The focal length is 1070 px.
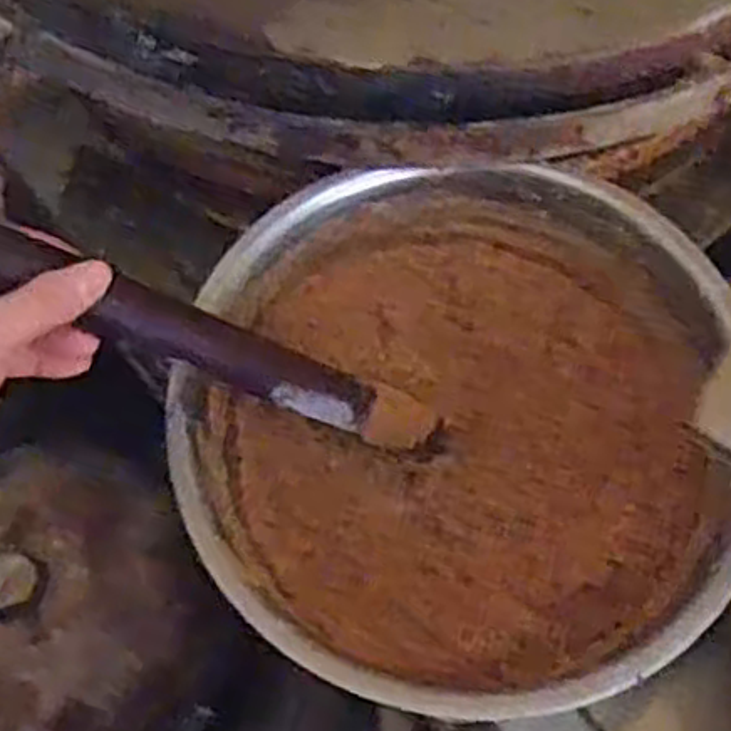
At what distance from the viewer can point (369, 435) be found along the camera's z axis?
52.1cm

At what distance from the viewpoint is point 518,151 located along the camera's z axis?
54.2 centimetres

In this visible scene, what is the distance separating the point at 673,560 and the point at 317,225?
239 mm

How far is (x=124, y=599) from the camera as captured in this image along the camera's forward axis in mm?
782

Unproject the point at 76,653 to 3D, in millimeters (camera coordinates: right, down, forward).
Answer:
(-191, 190, 763)

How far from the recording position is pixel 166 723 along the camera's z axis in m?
0.792

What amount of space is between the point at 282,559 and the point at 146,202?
0.266 meters

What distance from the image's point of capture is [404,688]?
45.8 centimetres

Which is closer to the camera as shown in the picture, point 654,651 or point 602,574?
point 654,651

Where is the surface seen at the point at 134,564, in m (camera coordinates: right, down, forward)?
(-0.161, 0.139, 0.796)

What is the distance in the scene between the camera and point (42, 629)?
767 mm

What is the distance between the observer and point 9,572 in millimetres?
786

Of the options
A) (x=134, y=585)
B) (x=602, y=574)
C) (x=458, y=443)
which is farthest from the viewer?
(x=134, y=585)

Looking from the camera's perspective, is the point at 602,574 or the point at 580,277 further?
the point at 580,277

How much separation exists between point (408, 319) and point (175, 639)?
33.1 centimetres

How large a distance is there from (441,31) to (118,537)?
456mm

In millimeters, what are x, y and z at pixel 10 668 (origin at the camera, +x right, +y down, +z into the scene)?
(-229, 196, 751)

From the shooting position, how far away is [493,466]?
22.06 inches

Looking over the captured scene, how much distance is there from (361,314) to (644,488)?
174mm

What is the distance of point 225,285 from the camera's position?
52.6 centimetres

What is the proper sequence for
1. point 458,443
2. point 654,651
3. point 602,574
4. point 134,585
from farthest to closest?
point 134,585 → point 458,443 → point 602,574 → point 654,651

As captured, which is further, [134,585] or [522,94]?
[134,585]
